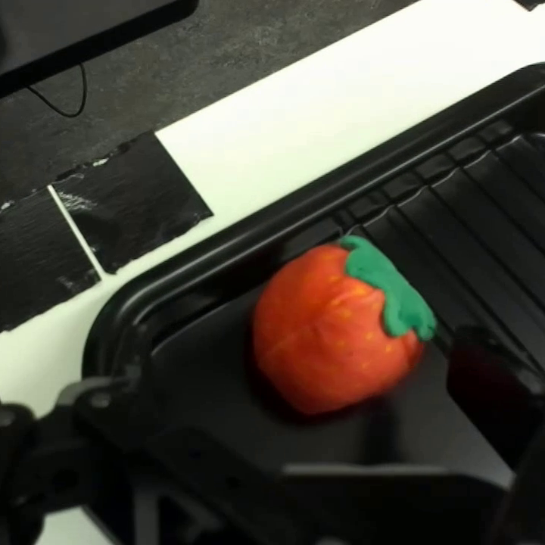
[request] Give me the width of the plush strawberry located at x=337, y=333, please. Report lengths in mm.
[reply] About 53 mm.
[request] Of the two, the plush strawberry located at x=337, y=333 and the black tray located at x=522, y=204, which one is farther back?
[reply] The black tray.
